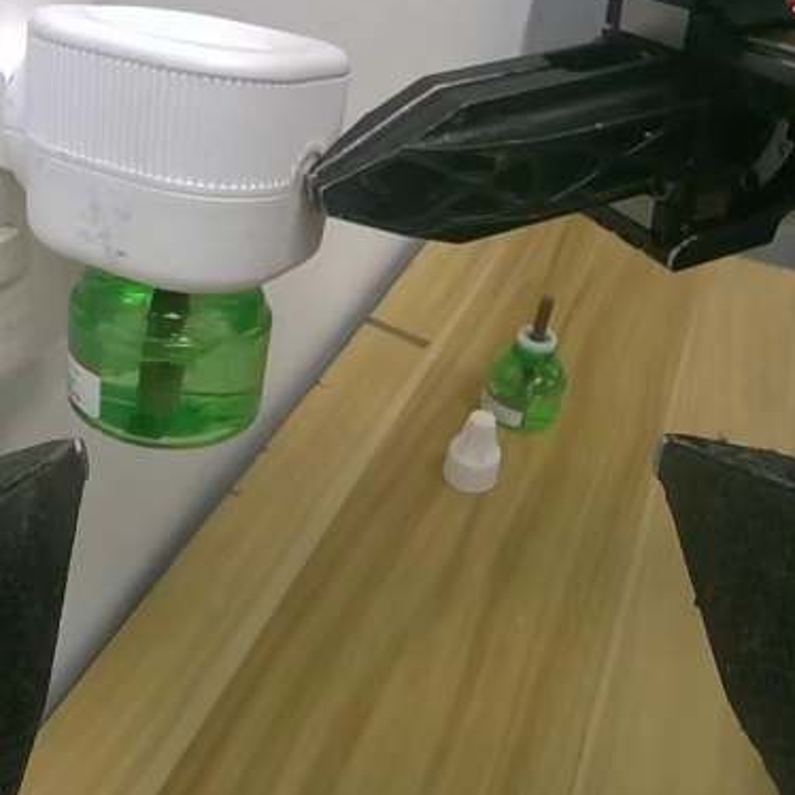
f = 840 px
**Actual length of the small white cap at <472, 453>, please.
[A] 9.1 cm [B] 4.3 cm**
[B]

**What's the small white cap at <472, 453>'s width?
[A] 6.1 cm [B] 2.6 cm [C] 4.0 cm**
[B]

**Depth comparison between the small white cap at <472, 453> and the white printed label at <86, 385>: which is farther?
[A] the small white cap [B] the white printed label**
[A]

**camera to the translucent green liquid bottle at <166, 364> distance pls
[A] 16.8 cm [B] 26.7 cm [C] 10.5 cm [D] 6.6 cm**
[A]

